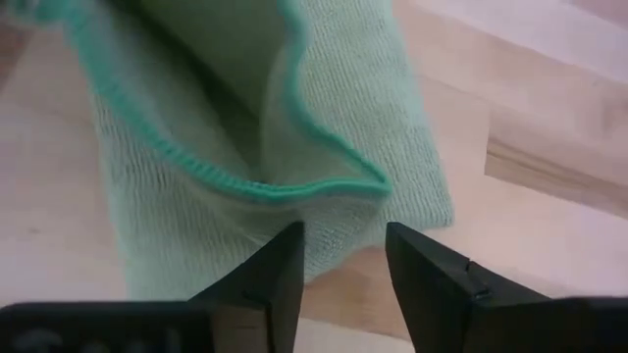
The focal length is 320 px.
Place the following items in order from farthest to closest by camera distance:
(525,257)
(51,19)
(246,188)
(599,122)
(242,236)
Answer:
(599,122), (525,257), (51,19), (242,236), (246,188)

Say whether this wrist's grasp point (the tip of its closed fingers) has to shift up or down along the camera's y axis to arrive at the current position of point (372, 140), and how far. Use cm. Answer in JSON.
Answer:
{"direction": "up", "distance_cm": 3.4}

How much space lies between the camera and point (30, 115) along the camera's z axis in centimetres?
13.2

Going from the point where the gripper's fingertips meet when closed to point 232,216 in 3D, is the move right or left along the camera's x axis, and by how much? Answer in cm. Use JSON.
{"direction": "left", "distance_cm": 3.9}

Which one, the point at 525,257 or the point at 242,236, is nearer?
the point at 242,236

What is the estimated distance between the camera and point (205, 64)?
0.125 metres

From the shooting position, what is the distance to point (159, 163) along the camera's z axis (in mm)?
112

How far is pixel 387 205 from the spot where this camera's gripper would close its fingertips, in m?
0.023

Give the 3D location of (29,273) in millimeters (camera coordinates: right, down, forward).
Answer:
(-110, 37, 122)

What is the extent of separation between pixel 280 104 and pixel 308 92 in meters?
0.019

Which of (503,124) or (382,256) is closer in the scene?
(382,256)

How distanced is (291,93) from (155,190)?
0.060 metres

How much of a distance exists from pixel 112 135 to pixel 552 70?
0.240 metres

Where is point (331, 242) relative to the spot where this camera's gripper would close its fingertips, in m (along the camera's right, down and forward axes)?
(-0.004, 0.006, 0.012)

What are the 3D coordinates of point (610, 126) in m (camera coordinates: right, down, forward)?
(0.184, -0.032, 0.195)

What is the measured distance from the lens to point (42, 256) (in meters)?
0.124

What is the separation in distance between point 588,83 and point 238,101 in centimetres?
21.6

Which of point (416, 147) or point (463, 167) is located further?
point (463, 167)

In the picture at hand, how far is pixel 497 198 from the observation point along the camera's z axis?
169 mm

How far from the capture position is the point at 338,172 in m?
0.116

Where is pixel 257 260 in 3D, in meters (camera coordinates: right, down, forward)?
(-0.013, 0.019, 0.075)

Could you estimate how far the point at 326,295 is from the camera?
0.143 metres

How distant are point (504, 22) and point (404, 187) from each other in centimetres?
14.8

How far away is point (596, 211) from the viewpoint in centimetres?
18.1

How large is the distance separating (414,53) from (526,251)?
12.3cm

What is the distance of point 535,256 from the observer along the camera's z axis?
6.59 inches

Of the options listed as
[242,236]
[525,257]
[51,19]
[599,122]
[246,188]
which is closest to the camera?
[246,188]
